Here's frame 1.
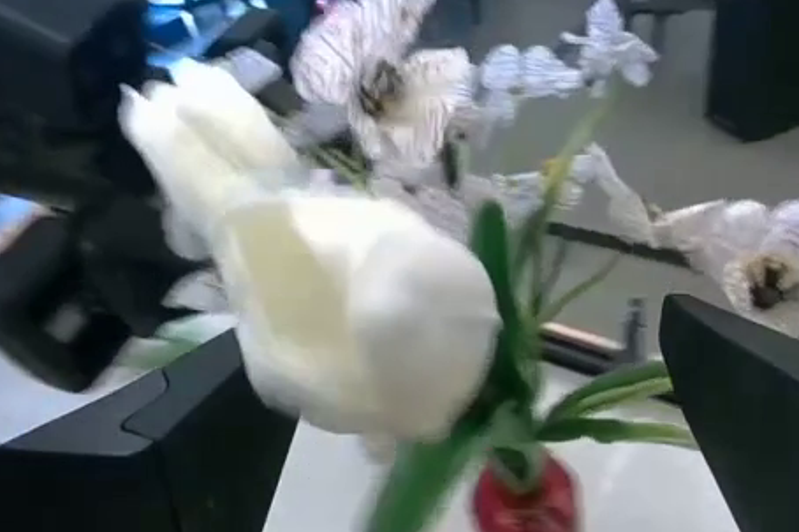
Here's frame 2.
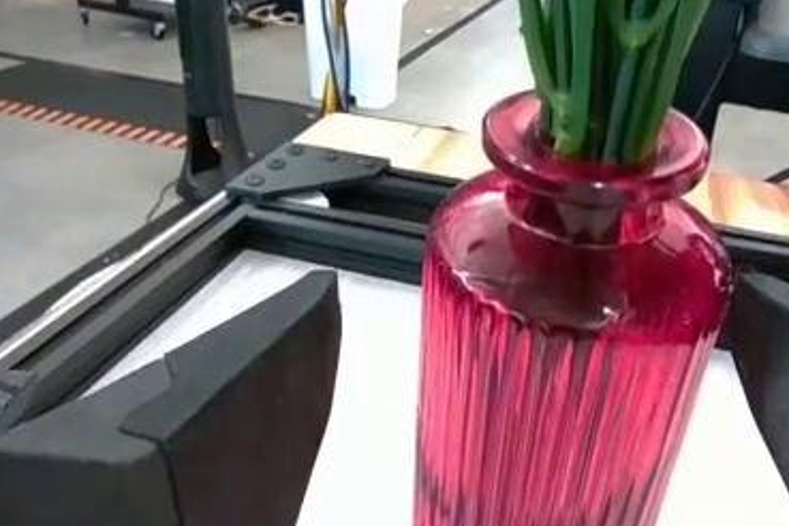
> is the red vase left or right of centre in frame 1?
right
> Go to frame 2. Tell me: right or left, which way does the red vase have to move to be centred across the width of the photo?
left
